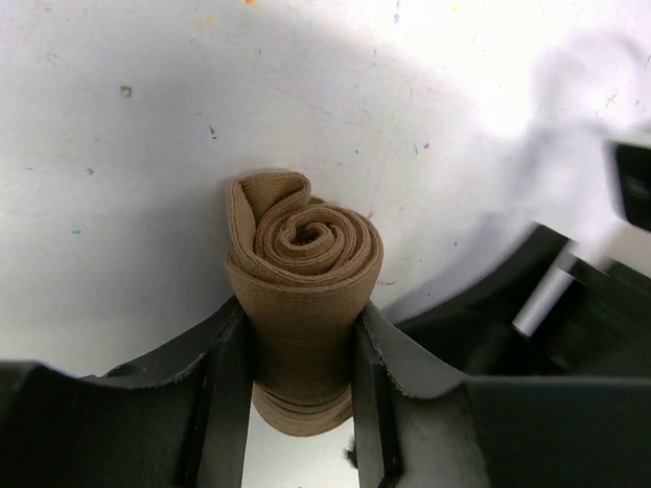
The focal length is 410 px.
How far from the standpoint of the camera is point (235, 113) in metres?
0.125

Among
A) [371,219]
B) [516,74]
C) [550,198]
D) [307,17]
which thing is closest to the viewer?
[307,17]

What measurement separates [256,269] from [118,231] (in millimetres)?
43

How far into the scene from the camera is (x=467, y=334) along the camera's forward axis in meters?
0.194

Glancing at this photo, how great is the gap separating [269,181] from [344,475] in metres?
0.204

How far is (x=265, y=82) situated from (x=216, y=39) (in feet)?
0.062

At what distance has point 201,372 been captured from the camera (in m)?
0.077

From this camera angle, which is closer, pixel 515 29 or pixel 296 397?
pixel 296 397

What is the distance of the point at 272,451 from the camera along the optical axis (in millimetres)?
197

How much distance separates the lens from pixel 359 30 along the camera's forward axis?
140mm

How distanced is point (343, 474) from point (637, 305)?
184 millimetres

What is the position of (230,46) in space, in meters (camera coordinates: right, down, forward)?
(-0.027, -0.056, 0.116)

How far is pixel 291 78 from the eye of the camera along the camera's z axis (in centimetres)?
13.1

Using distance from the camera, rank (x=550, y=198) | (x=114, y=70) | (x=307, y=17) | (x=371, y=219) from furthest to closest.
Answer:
(x=550, y=198), (x=371, y=219), (x=307, y=17), (x=114, y=70)

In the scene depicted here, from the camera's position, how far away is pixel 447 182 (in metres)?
0.201

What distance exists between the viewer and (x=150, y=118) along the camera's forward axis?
11.1 cm

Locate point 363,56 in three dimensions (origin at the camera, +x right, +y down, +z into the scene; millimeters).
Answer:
(13, -66, 144)

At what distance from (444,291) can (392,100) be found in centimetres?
12.1

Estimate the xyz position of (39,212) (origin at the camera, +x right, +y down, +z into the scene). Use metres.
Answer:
(-0.073, -0.008, 0.103)

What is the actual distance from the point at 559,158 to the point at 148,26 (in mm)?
251

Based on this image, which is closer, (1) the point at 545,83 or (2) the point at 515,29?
(2) the point at 515,29

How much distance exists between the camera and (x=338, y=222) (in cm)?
12.8

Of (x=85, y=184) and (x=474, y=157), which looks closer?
(x=85, y=184)
